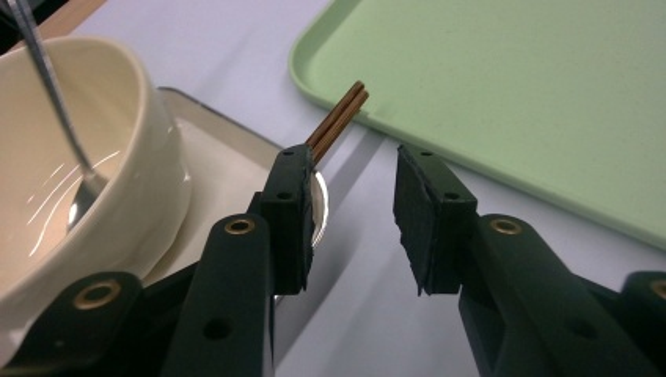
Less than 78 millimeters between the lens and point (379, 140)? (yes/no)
no
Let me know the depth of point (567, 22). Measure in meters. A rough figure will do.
Roughly 0.18 meters.
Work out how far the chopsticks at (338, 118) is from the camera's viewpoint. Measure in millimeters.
I'd say 159 millimeters.
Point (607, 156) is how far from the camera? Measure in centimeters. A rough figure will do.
The camera is 14 centimeters from point (607, 156).
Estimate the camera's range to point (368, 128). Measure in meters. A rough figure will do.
I'd estimate 0.18 meters.
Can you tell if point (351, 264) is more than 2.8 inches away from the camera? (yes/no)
yes
